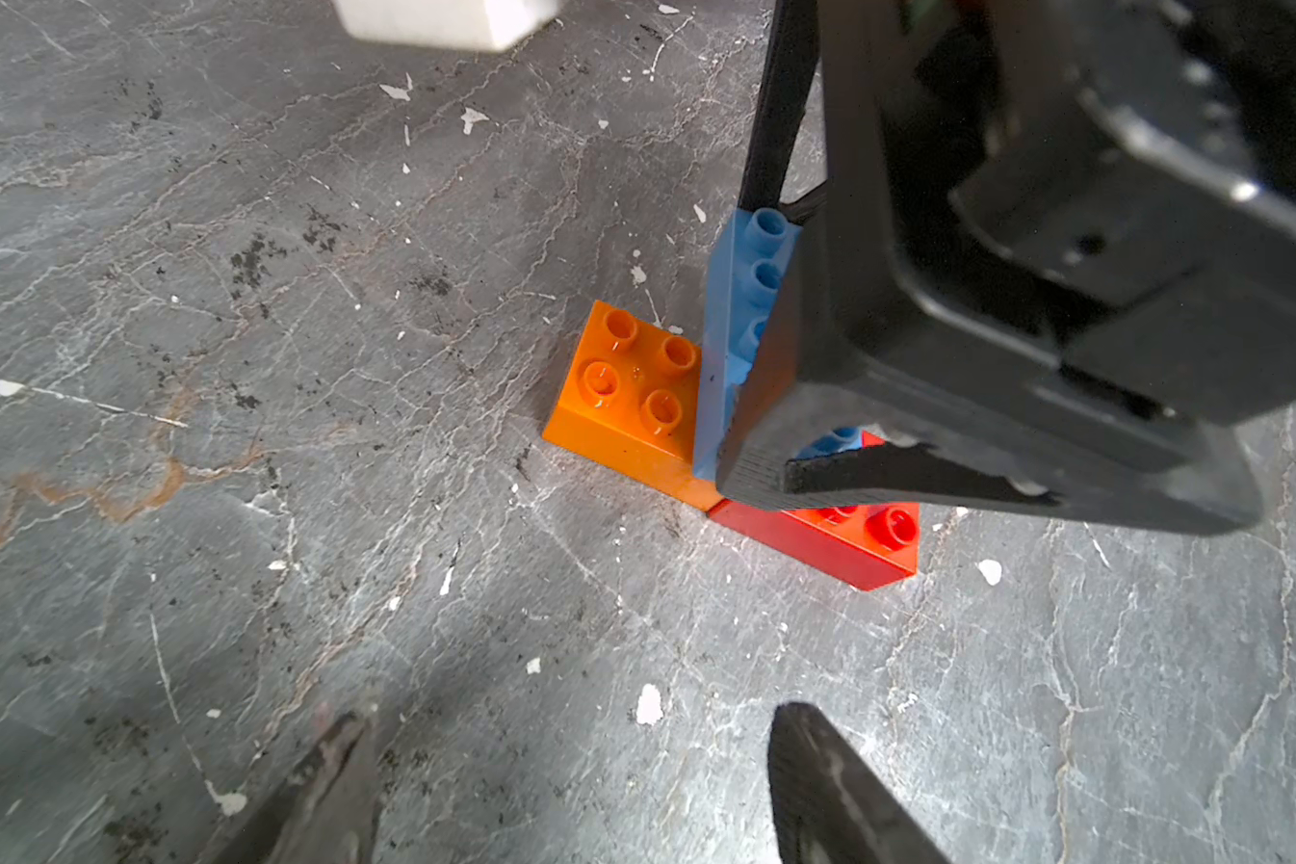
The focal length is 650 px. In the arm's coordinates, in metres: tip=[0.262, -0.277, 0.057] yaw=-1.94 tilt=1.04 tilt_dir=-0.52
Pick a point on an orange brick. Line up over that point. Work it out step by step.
Orange brick: pixel (622, 420)
Going straight down, the gripper lands at: (524, 773)
Error right in the image ≈ 0.016 m
Error up in the image ≈ 0.069 m
Image right, in the arm's axes = (cos(yaw), sin(yaw)) = (cos(-1.94), sin(-1.94)) = (-0.361, -0.933)
Image up, in the arm's axes = (-sin(yaw), cos(yaw)) = (0.933, -0.361)
Move = error right × image right + error up × image up = 0.016 × (-0.361, -0.933) + 0.069 × (0.933, -0.361) = (0.059, -0.040) m
New position = tip + move = (0.262, -0.277) + (0.059, -0.040) = (0.321, -0.317) m
Distance to move = √(0.059² + (-0.040)²) = 0.071 m
Lined up before the move (within 0.02 m)? 0.071 ≥ 0.02, so no
